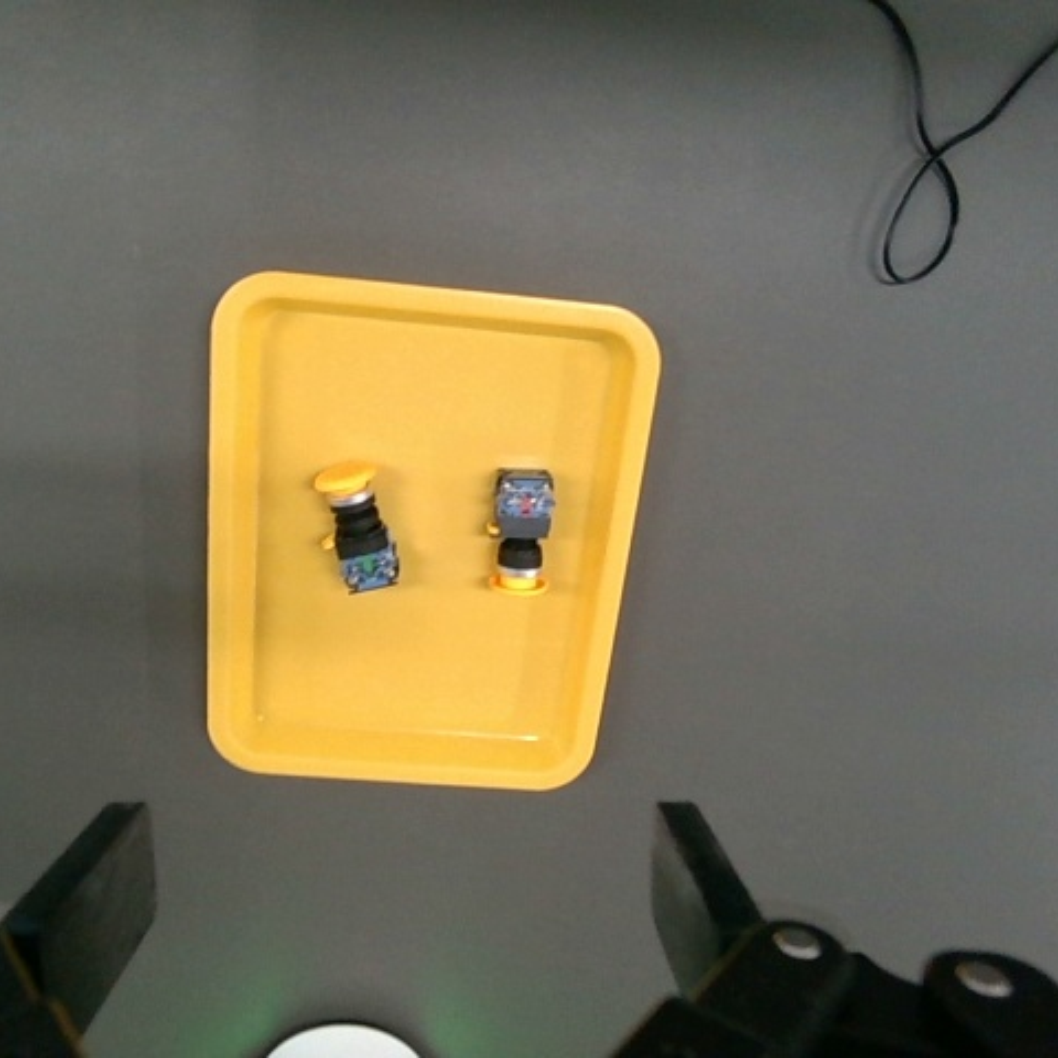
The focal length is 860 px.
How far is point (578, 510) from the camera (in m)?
0.56
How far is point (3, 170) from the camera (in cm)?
49.1
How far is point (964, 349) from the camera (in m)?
0.54
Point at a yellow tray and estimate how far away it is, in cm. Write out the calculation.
Position in the image: (433, 677)
Edge pixels: (392, 778), (441, 289)
Apparent size = √((441 − 392)² + (778 − 289)²) = 491 px
True size ≈ 33.1 cm
Depth = focal length × true size / apparent size = 860 × 33.1 / 491 = 58.0 cm
